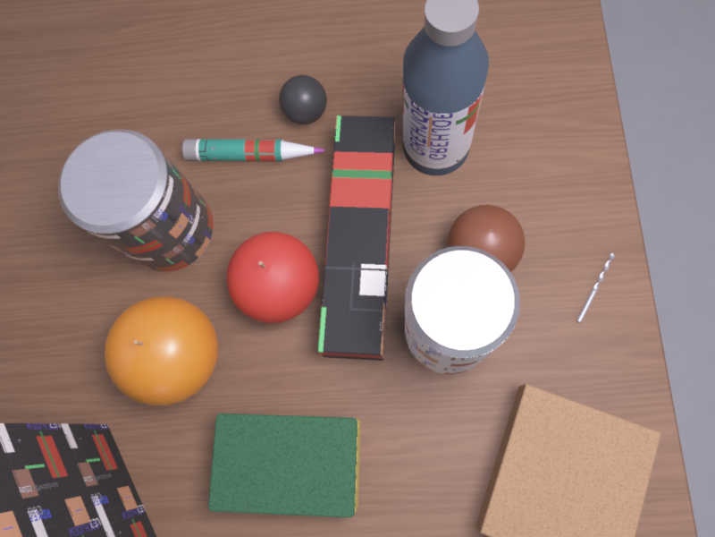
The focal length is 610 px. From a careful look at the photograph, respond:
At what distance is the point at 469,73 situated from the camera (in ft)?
1.227

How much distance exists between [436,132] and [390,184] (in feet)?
0.184

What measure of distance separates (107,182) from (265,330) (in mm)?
161

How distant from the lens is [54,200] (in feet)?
1.710

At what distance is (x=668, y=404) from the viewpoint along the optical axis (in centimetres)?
44.3

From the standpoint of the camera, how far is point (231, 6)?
0.557 meters

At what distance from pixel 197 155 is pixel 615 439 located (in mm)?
382

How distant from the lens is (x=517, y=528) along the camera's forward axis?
40.2cm

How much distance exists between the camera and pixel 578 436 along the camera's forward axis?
41.3 centimetres

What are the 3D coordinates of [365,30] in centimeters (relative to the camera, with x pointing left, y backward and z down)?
(-0.7, -54.0, -21.0)

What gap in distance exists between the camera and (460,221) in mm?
442

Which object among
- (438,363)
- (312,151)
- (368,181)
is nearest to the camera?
(438,363)

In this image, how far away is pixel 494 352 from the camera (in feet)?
1.515

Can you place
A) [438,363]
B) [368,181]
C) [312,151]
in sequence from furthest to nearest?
1. [312,151]
2. [368,181]
3. [438,363]

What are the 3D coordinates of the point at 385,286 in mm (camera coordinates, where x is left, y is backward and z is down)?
(-20, -442, 13)

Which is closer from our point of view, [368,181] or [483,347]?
[483,347]

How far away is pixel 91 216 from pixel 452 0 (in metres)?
0.259

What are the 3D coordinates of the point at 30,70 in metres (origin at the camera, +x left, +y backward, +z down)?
(0.297, -0.555, -0.180)

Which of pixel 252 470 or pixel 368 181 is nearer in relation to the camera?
pixel 252 470

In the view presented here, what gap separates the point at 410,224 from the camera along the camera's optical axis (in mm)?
492

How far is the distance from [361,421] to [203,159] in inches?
9.80

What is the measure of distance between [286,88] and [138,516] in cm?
34.1

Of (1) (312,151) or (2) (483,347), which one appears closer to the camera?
(2) (483,347)
